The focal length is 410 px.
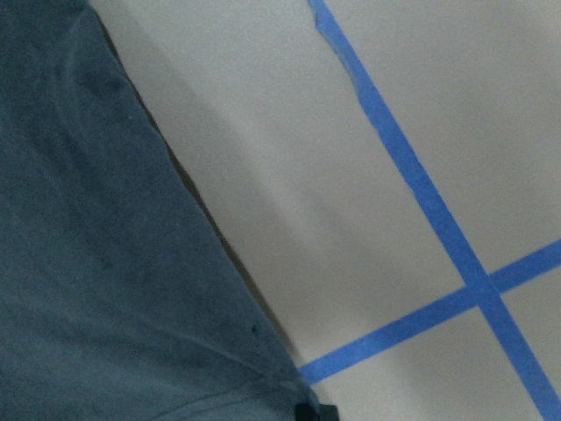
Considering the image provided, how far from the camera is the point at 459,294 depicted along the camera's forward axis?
0.591ft

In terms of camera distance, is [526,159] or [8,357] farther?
[8,357]

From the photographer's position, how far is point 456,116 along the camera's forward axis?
18.0 cm

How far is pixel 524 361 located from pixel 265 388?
114mm

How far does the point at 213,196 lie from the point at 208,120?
0.038 metres

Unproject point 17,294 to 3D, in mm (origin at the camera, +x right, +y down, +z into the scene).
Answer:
(-138, 44, 210)

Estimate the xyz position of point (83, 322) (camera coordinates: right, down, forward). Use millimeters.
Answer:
(-99, 57, 203)

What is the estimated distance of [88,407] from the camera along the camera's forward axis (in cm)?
20.6

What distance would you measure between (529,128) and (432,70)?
4.8 cm

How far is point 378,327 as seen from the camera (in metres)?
0.188

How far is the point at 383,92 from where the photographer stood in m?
0.186

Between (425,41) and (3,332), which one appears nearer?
(425,41)

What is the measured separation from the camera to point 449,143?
0.181 meters

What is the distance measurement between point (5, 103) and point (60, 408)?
161 mm

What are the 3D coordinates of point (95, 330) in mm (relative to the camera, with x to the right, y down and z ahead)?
(-93, 60, 201)

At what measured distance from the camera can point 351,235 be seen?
0.622 feet

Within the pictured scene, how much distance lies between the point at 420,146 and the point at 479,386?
0.110m

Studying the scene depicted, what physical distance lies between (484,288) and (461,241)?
0.023m

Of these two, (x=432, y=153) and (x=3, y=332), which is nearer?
(x=432, y=153)

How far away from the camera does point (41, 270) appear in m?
0.209

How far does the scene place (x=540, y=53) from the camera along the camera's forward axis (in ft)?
0.569
